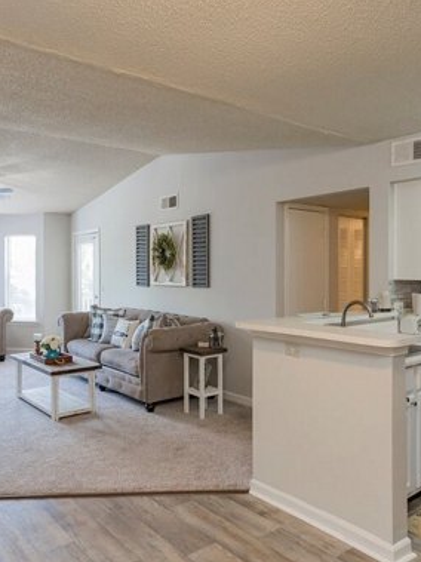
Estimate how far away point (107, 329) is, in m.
6.055
